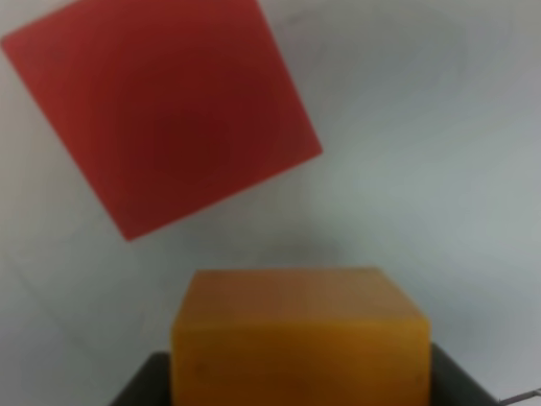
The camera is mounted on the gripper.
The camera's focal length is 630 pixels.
The spot at x=77, y=324 and the orange block located at x=299, y=361 are 3.5 inches apart.
Between the spot at x=395, y=135 and the red block located at x=156, y=111, the distance is 2.8 inches.
In camera coordinates, the orange block located at x=299, y=361 has a depth of 3.9 inches.
Checking the spot at x=528, y=351 against the red block located at x=156, y=111, the farther from the camera turns out to be the spot at x=528, y=351.
